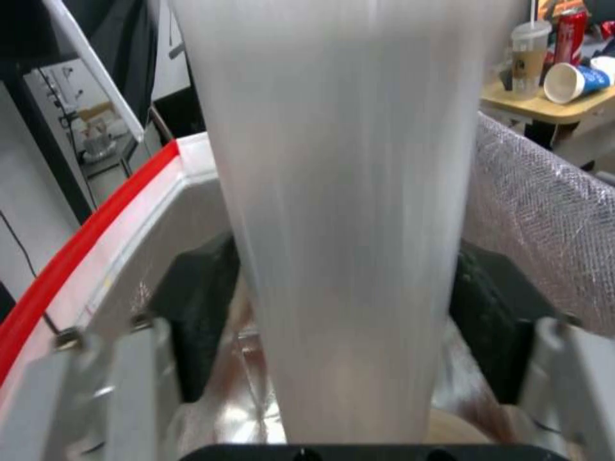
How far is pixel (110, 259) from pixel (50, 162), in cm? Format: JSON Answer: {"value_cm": 113.5}
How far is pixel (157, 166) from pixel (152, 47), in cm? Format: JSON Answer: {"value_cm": 94.4}
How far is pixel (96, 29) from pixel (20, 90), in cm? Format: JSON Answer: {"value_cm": 30.8}
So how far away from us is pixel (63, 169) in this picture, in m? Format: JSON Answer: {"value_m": 1.064}
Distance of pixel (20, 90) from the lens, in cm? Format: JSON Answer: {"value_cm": 94.2}
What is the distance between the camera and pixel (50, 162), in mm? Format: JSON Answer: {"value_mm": 1025}
